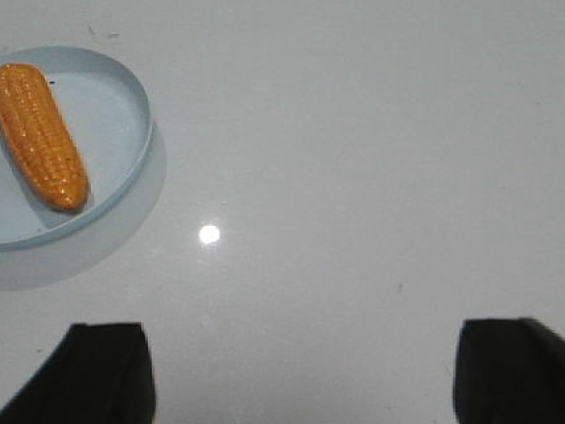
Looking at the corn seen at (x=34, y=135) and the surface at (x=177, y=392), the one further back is the corn seen at (x=34, y=135).
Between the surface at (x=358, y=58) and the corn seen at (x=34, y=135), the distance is twenty-five centimetres.
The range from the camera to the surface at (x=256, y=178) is forty-six centimetres.
